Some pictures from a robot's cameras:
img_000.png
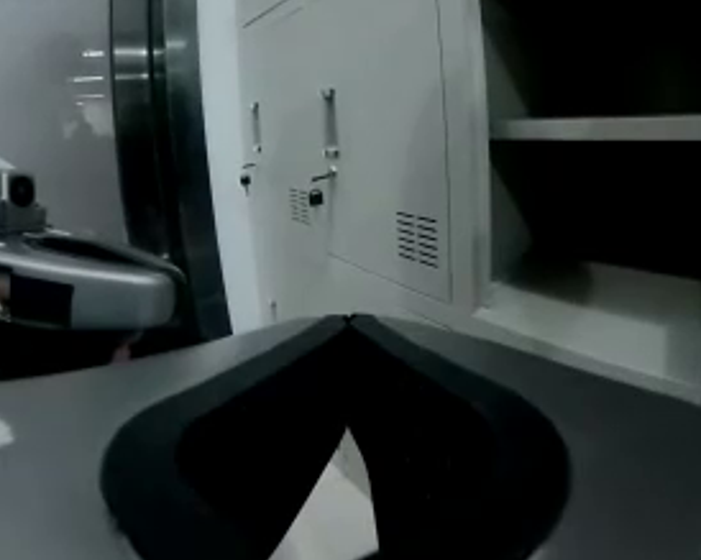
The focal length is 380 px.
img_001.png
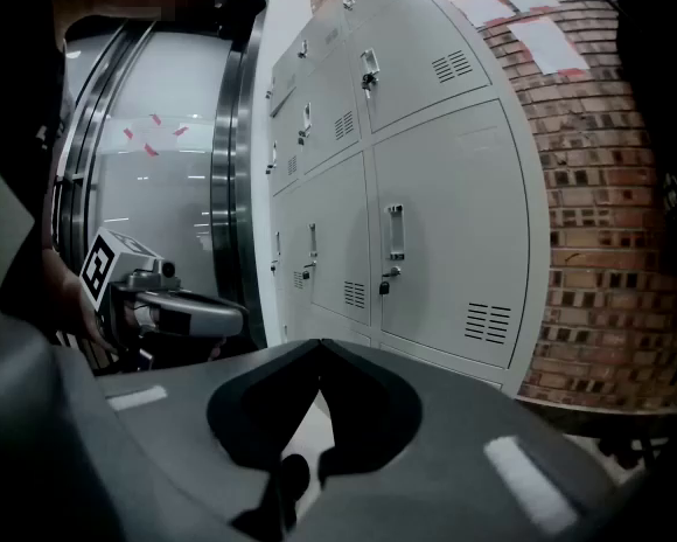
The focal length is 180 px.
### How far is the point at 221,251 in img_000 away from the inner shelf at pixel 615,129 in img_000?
About 810 millimetres.

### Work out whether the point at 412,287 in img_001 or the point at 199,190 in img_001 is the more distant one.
The point at 199,190 in img_001.

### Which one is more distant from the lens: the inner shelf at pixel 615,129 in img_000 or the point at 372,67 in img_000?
The point at 372,67 in img_000.

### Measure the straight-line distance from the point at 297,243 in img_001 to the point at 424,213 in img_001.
About 458 millimetres.

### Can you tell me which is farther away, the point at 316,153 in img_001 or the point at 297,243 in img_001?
The point at 297,243 in img_001.

